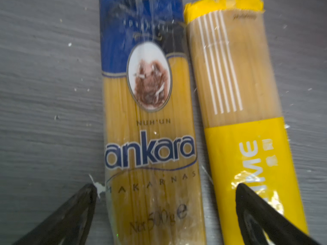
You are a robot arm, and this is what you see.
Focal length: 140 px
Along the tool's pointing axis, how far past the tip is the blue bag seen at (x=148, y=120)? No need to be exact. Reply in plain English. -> The along-axis distance from the fingertips to the blue bag seen at (x=148, y=120) works out to 4 centimeters.
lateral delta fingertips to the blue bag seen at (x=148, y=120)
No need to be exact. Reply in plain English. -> The lateral offset of the blue bag seen at (x=148, y=120) from the gripper fingertips is 1 centimeter to the left.
